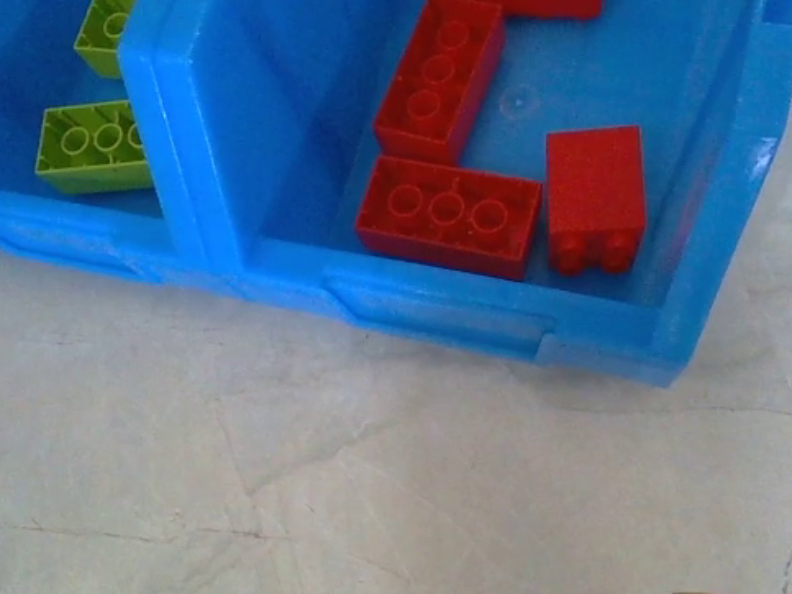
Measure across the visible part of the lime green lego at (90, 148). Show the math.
True span ≈ 3.7 cm
Edges: (86, 106), (96, 191)
Apparent span = sqrt((96 - 86)^2 + (191 - 106)^2) = 86 px
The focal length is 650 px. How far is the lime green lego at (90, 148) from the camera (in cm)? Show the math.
Distance = focal length * true span / apparent span = 650 * 3.7 / 86 = 28.0 cm
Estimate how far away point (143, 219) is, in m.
0.22
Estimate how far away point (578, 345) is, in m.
0.19
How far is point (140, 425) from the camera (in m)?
0.27
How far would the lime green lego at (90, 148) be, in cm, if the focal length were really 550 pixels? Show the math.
Distance = focal length * true span / apparent span = 550 * 3.7 / 86 = 23.7 cm
